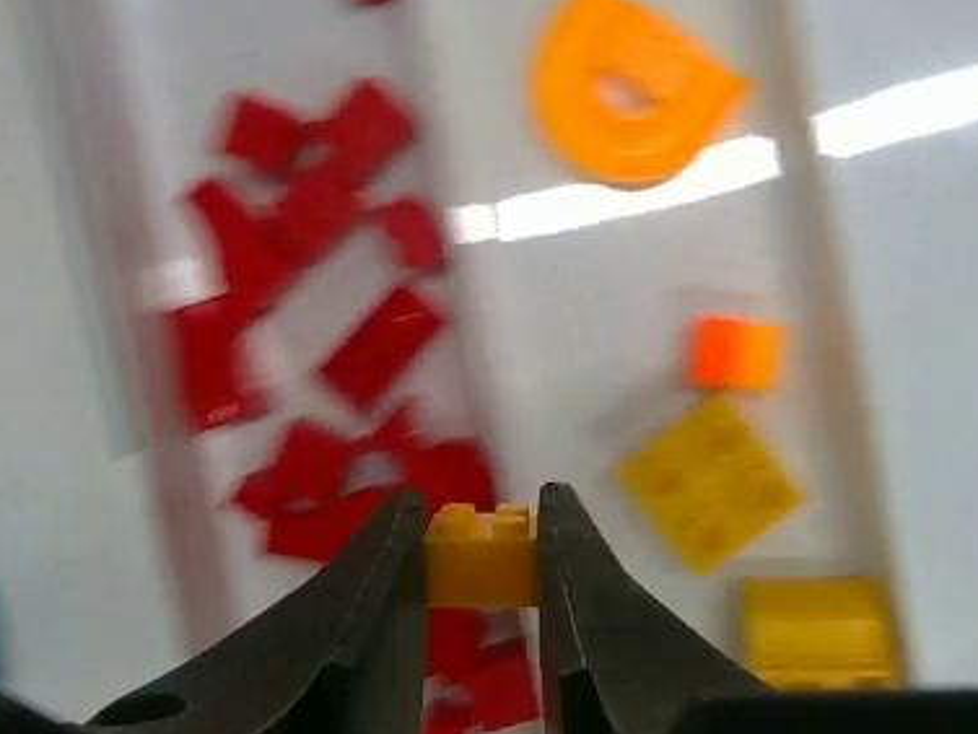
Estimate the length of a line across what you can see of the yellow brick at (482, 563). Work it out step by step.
Real span ≈ 1.3 cm
Opposite edges: (482, 514), (482, 608)
Apparent span = 608 - 514 = 94 px
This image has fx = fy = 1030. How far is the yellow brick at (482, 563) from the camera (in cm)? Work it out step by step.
Distance = focal length × real span / apparent span = 1030 × 1.3 / 94 = 14.2 cm
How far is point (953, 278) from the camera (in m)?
0.242
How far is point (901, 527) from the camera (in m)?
0.247
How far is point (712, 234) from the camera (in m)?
0.246
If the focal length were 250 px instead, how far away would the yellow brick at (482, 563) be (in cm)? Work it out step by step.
Distance = focal length × real span / apparent span = 250 × 1.3 / 94 = 3.5 cm
